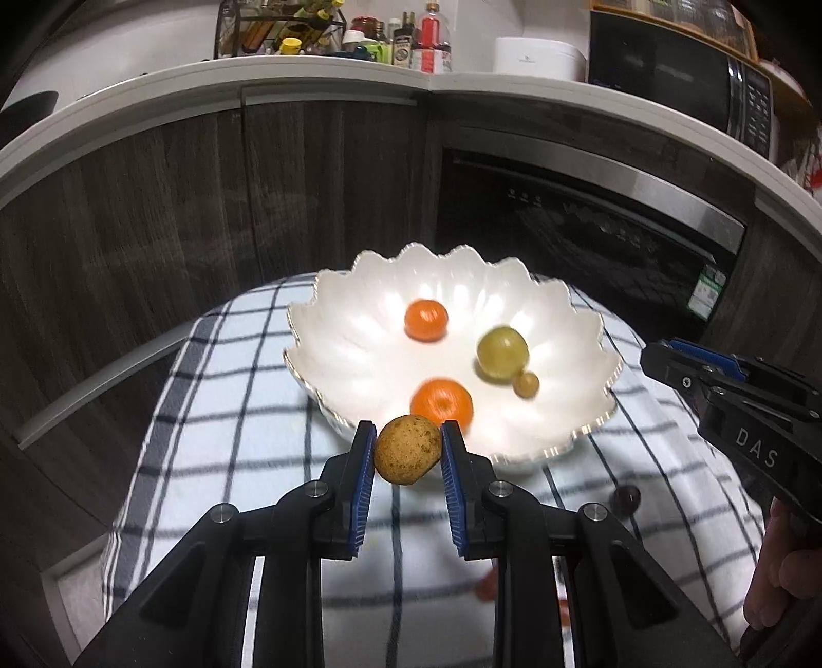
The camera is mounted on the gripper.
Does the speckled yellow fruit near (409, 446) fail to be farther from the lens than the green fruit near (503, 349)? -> Yes.
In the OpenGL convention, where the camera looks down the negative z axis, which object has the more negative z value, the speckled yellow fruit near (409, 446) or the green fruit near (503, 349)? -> The green fruit.
